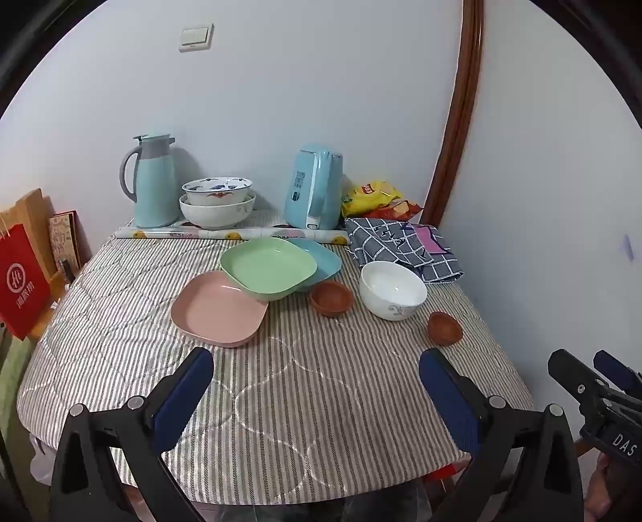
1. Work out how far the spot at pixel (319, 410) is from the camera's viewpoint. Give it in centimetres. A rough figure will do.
27 cm
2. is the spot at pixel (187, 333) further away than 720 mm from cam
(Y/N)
N
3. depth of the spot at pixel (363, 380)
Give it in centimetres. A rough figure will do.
31 cm
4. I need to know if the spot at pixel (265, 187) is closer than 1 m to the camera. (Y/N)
Y
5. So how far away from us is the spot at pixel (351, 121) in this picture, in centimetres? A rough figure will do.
59 cm
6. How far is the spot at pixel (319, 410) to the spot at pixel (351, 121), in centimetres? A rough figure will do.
69 cm
